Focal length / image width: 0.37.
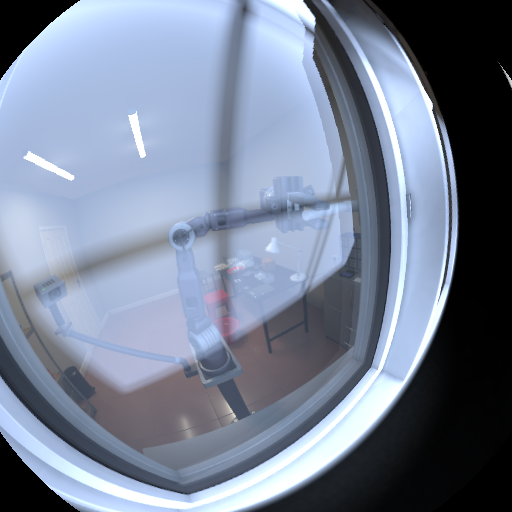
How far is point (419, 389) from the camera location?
2.716ft

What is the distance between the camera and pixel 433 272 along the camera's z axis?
207 millimetres

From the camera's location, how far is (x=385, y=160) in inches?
7.86

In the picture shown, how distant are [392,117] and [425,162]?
0.091 meters

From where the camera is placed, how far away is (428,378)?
2.842 feet

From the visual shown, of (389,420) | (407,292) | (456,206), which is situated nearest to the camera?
(407,292)

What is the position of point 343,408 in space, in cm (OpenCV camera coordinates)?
(16.4, 28.7, 24.2)

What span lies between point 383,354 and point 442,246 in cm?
23.9

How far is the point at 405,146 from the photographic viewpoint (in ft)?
0.624

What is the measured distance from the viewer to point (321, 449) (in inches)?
7.79

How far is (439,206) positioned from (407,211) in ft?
0.190

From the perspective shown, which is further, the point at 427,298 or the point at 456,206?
the point at 456,206

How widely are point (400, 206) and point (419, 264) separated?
0.112m

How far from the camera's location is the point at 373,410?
0.790 feet

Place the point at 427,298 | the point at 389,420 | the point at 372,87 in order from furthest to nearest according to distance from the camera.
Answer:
the point at 389,420
the point at 427,298
the point at 372,87

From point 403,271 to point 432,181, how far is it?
0.156 metres

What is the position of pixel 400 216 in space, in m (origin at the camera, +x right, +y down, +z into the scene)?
(0.209, -0.057, 0.210)

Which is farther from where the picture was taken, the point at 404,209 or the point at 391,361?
the point at 391,361

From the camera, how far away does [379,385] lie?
0.294 meters

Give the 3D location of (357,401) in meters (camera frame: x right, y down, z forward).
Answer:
(0.219, 0.314, 0.275)

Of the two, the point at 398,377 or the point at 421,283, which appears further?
the point at 398,377

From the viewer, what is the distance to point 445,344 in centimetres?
105.9

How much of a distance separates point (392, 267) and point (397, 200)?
0.105 meters
